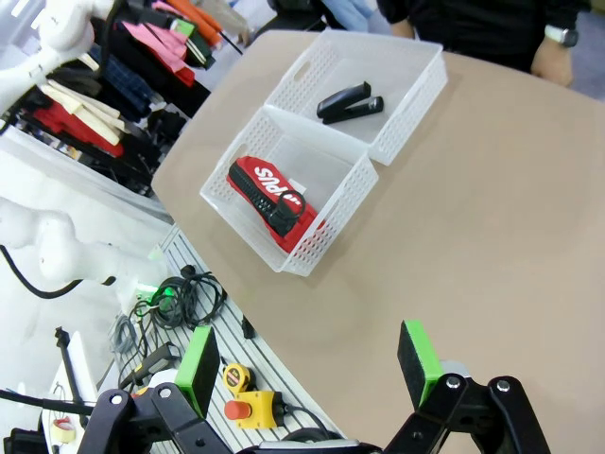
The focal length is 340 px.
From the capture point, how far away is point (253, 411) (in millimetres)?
579

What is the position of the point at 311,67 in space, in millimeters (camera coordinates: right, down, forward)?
(17, -338, 651)

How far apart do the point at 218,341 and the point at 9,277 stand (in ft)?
5.076

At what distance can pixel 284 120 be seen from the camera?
2.053ft

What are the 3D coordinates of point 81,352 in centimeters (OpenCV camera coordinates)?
(-76.3, 41.0, 96.6)

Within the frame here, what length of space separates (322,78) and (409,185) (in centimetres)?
33.6

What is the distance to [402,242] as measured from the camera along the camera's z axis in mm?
461

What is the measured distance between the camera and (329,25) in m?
1.874

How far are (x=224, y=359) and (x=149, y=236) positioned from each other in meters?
1.546

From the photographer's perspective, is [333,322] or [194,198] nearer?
[333,322]

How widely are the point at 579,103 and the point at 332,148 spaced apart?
0.412 meters

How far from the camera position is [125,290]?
0.874 meters

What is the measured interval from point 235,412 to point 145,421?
21.44 inches

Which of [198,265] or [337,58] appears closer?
[337,58]

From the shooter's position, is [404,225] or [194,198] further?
[194,198]

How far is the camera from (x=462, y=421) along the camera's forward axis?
86mm

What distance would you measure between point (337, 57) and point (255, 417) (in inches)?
29.11

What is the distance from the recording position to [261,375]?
26.76 inches

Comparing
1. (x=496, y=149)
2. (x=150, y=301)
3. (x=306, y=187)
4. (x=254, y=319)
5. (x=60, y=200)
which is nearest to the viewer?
(x=496, y=149)

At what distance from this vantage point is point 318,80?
0.672 metres

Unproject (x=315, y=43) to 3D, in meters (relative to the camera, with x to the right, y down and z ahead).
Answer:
(0.024, -0.386, 0.632)

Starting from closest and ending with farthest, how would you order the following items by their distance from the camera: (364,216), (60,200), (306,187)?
(364,216) < (306,187) < (60,200)

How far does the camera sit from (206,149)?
0.846 m
